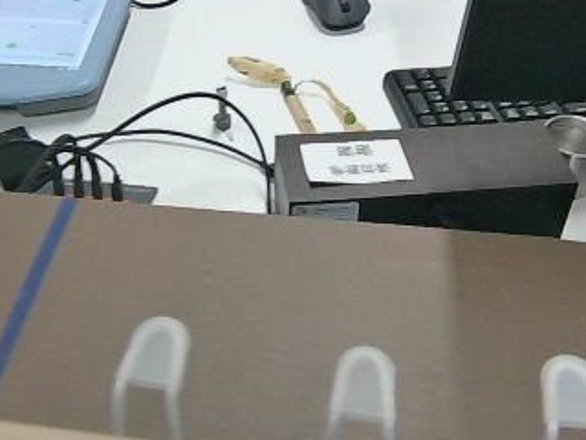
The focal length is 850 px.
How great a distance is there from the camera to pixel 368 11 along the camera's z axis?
0.921 m

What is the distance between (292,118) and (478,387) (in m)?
0.398

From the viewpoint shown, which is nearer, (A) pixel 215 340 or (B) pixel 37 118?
(A) pixel 215 340

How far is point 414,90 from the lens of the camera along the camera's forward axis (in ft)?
2.657

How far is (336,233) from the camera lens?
0.542 m

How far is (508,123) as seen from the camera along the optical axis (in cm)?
69.5

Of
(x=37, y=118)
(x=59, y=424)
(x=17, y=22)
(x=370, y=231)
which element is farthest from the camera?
(x=17, y=22)

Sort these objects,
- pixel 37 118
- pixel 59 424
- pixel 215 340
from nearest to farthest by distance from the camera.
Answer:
pixel 59 424
pixel 215 340
pixel 37 118

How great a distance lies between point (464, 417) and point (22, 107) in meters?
0.505

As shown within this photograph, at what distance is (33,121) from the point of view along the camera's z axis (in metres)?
0.778

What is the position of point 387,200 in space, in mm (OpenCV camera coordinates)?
(70, -14, 628)

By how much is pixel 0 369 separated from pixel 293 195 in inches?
9.59

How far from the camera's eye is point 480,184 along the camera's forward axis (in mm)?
638

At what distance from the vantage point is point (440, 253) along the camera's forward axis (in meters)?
0.534

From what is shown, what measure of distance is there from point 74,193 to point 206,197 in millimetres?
111

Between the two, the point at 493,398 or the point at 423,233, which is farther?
the point at 423,233

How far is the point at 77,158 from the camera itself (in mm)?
637

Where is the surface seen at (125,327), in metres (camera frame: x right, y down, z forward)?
(-0.094, 0.060, 0.484)

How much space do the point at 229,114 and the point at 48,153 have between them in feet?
0.710

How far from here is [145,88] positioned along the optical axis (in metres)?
0.823

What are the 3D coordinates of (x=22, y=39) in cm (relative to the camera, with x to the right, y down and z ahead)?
(-26.3, -17.6, 82.3)

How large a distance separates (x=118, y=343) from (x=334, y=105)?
1.327 feet

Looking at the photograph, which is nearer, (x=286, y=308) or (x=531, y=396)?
(x=531, y=396)
